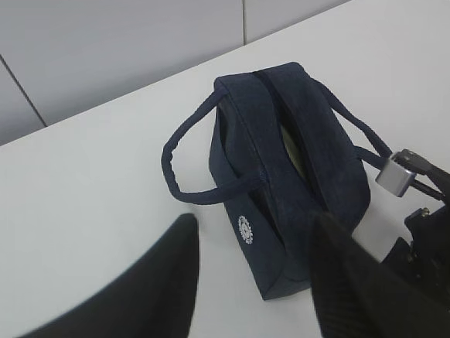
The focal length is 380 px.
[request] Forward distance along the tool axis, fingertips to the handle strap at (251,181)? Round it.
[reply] 22 centimeters
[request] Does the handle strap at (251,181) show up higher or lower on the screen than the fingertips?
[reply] higher
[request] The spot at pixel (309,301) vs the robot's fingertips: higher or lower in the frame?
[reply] lower
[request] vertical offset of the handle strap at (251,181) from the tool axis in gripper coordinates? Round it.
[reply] down by 9 centimeters
